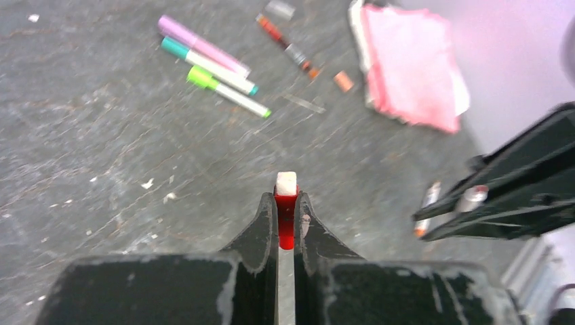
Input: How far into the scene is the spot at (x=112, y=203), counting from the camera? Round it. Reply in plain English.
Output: 27 cm.
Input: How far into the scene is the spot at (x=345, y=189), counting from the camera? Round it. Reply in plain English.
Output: 40 cm.
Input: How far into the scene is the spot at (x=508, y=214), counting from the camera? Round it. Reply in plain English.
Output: 20 cm.
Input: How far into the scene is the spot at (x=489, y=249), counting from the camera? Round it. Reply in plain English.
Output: 51 cm.
